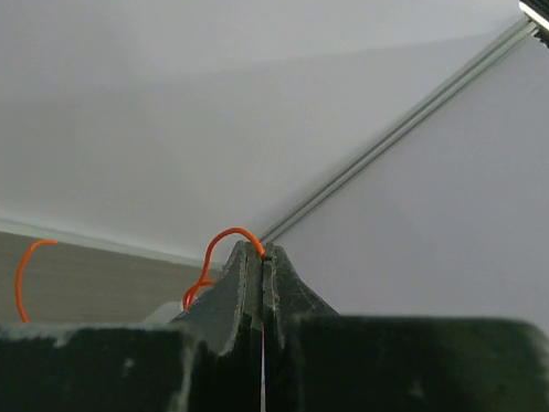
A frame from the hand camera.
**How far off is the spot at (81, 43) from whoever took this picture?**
611 millimeters.

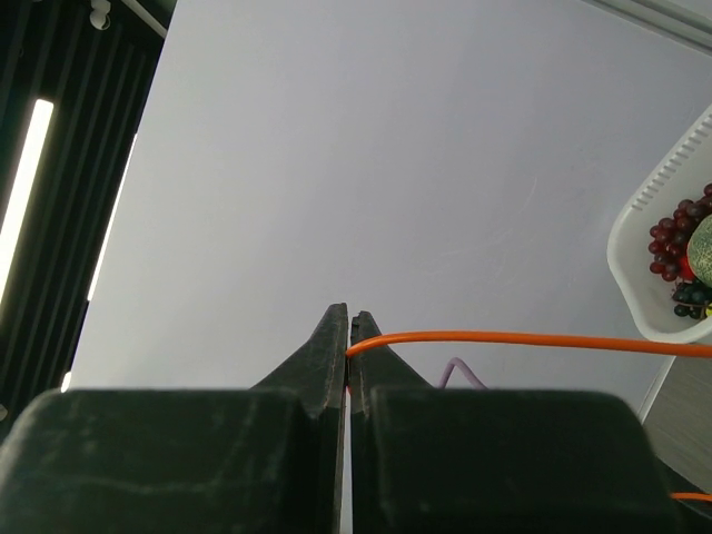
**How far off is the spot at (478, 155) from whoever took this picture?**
701 millimeters.

